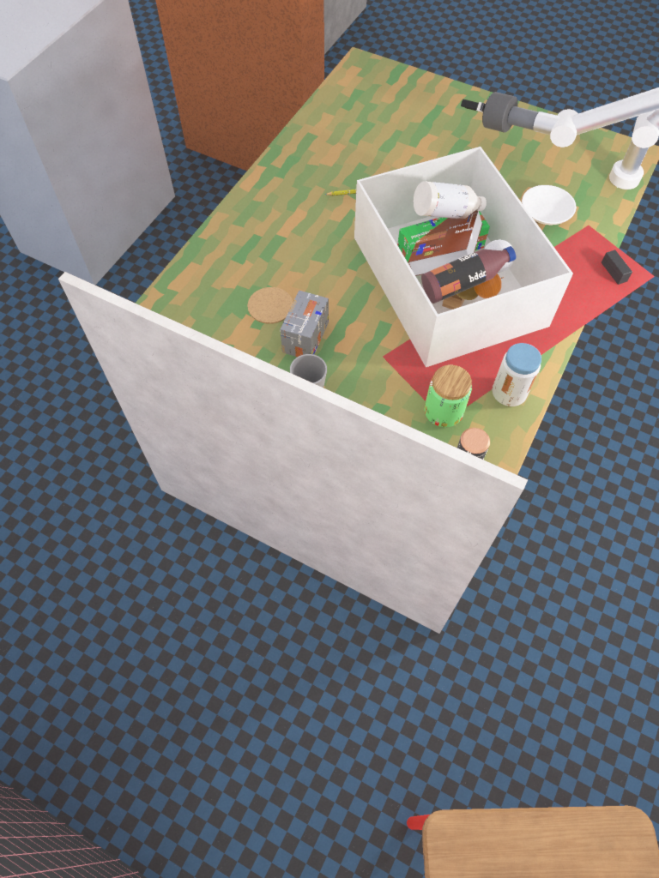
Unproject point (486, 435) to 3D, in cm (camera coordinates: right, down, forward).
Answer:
(28.3, -0.5, 127.2)

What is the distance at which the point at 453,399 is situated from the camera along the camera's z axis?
1340mm

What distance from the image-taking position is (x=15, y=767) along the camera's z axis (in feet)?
5.913

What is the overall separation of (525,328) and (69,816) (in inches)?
62.95

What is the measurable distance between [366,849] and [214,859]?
367mm

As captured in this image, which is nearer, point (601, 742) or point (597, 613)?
point (601, 742)

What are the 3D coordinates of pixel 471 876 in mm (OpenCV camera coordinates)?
(261, 804, 1300)

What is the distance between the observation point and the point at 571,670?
192.3 centimetres

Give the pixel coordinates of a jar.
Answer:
(516, 374)

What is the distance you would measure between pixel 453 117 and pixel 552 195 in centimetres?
37.4

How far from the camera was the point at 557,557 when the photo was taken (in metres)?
2.077

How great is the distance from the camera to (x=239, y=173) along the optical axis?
285.2 centimetres

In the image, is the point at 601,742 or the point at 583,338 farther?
the point at 583,338

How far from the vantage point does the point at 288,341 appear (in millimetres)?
1478

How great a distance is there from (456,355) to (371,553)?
0.526 m

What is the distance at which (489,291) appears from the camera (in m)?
1.493

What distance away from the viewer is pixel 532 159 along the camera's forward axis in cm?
181.7

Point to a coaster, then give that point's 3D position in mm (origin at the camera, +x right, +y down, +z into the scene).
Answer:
[269,305], at (-133, -298, 1579)

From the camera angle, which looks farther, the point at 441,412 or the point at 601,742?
the point at 601,742
